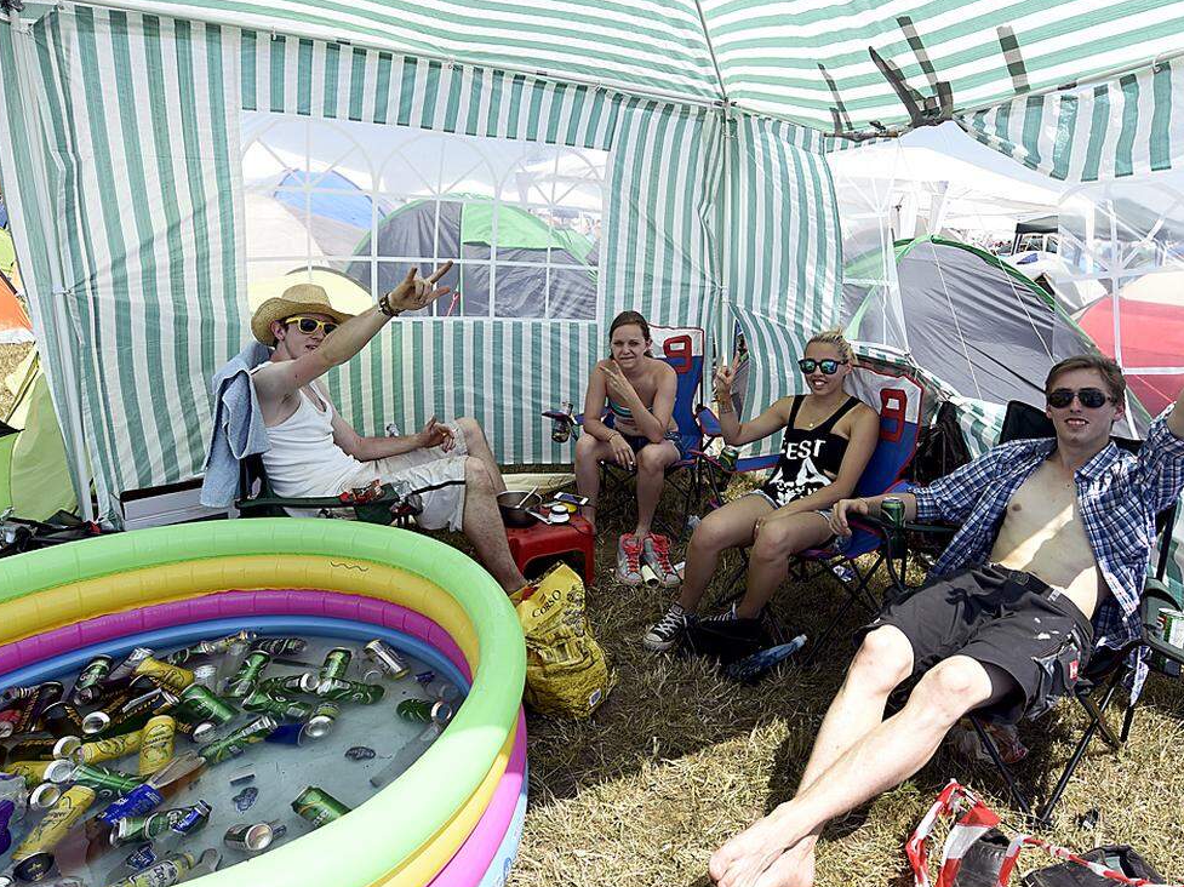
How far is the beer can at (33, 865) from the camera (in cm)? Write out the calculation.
Endpoints: (11, 875), (54, 861)
Real size ≈ 11.6 cm
Size in the image = √((54 - 11)² + (875 - 861)²) = 45 px
Focal length ≈ 800 px
Depth = focal length × real size / size in the image = 800 × 11.6 / 45 = 206.2 cm
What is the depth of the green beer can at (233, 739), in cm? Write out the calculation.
Endpoints: (202, 763), (275, 721)
Real size ≈ 26.6 cm
Size in the image = √((275 - 202)² + (763 - 721)²) = 84 px
Depth = focal length × real size / size in the image = 800 × 26.6 / 84 = 253.3 cm
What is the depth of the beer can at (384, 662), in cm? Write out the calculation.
Endpoints: (369, 641), (404, 677)
Real size ≈ 18.9 cm
Size in the image = √((404 - 369)² + (677 - 641)²) = 50 px
Depth = focal length × real size / size in the image = 800 × 18.9 / 50 = 302.4 cm
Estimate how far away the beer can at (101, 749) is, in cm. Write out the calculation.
Endpoints: (69, 758), (141, 741)
Real size ≈ 22.5 cm
Size in the image = √((141 - 69)² + (758 - 741)²) = 74 px
Depth = focal length × real size / size in the image = 800 × 22.5 / 74 = 243.2 cm
